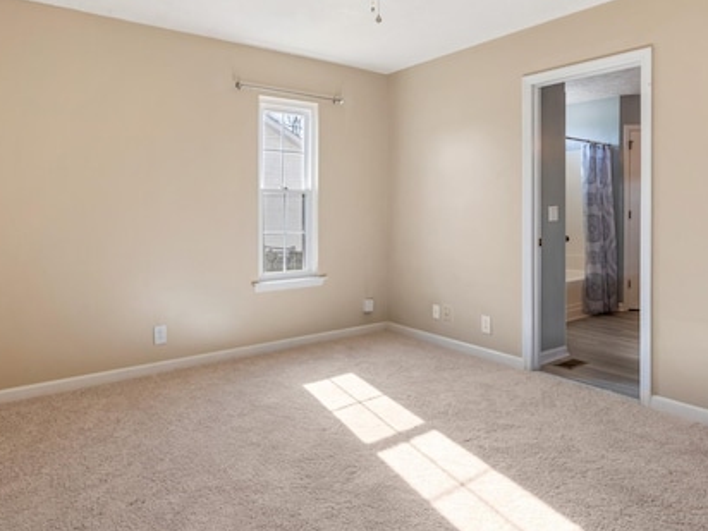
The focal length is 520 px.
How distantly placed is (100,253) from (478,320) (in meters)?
2.91

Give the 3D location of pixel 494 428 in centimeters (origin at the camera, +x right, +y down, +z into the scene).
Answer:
(76, 89, 297)

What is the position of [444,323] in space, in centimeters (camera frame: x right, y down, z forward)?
(77, 49, 460)

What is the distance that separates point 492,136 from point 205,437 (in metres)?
2.97

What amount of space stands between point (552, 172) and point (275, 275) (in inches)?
95.1

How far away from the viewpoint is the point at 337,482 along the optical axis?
2391 millimetres

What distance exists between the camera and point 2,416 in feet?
9.84

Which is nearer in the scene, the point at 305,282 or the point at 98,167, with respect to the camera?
the point at 98,167

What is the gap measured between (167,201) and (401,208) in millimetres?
2173

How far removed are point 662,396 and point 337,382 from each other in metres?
2.00

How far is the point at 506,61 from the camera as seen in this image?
12.8 ft

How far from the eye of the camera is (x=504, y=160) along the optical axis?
4.00 m

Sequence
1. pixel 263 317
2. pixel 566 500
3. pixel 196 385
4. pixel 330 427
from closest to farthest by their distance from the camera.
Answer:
pixel 566 500 → pixel 330 427 → pixel 196 385 → pixel 263 317

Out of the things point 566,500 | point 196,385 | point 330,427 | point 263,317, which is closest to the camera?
point 566,500

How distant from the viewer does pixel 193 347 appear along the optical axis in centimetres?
397

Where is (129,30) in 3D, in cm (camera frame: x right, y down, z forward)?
(-157, -165, 346)

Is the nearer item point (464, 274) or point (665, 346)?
point (665, 346)

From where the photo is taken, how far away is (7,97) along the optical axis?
10.0 feet

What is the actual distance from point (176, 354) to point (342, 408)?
4.70 feet

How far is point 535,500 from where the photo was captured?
7.44 ft

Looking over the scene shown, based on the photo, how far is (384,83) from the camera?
493 centimetres

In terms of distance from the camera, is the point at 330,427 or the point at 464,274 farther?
the point at 464,274

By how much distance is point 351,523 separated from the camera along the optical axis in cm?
209
